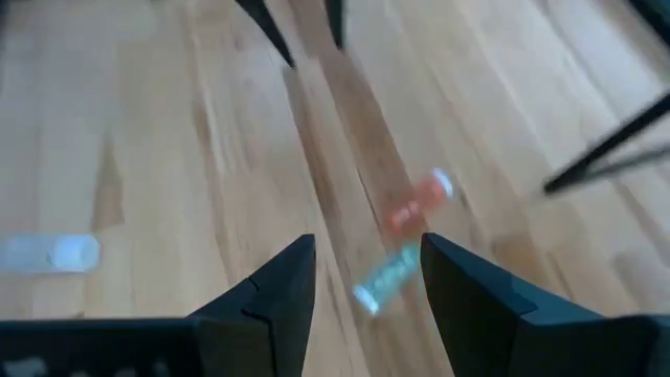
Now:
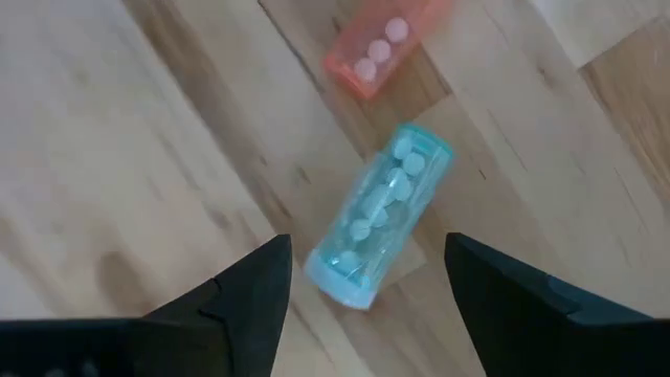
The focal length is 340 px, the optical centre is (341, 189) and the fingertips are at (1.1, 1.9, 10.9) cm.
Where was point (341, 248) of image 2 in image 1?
[369, 288]
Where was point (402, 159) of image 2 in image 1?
[404, 258]
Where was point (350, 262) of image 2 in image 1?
[371, 293]
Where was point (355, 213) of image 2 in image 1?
[378, 274]
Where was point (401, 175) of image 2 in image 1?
[402, 265]
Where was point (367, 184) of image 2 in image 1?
[386, 264]
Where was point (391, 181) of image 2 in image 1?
[396, 266]
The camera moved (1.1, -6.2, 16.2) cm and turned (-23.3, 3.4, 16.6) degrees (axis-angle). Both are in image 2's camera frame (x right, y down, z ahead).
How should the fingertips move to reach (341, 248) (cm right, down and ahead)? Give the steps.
Same point in image 1: (369, 288)
Lens distortion: small
With the camera's turn undone = (369, 288) rotated by (23.3, -3.4, -16.6) degrees = (355, 140)
Disparity in y = 140 - 248 = -108 px
Pixels from centre = 140 - 189 = -49 px
Depth = (focal length * move down - pixels from centre * move ahead) / disparity = (340 * (-6.2) - (-49) * 16.2) / (-108) = (-2108 - (-793.8)) / (-108) = -1314.2 / (-108) = 12.2 cm
Right of the camera = (x - centre x) * depth / focal length = (341 - 341) * 12.2 / 340 = 0.0 cm
Down from the camera = (y - centre y) * depth / focal length = (248 - 189) * 12.2 / 340 = 2.1 cm
From the fingertips = (right, down, depth) - fingertips = (0.0, 2.1, 12.2) - (1.1, 1.9, 10.9) = (-1.1, 0.2, 1.3) cm
Would closing now pinch that exact spot? maybe
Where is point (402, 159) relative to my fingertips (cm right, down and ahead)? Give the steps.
Same point in image 1: (404, 258)
Lens distortion: small
With the camera's turn undone = (404, 258) rotated by (23.3, -3.4, -16.6) degrees = (381, 102)
Disparity in y = 102 - 159 = -57 px
Pixels from centre = 102 - 189 = -87 px
Depth = (focal length * move down - pixels from centre * move ahead) / disparity = (340 * (-6.2) - (-87) * 16.2) / (-57) = (-2108 - (-1409.4)) / (-57) = -698.6 / (-57) = 12.3 cm
Right of the camera = (x - centre x) * depth / focal length = (402 - 341) * 12.3 / 340 = 2.2 cm
Down from the camera = (y - centre y) * depth / focal length = (159 - 189) * 12.3 / 340 = -1.1 cm
From the fingertips = (right, down, depth) - fingertips = (2.2, -1.1, 12.3) - (1.1, 1.9, 10.9) = (1.1, -3.0, 1.4) cm
Would closing now pinch that exact spot? no
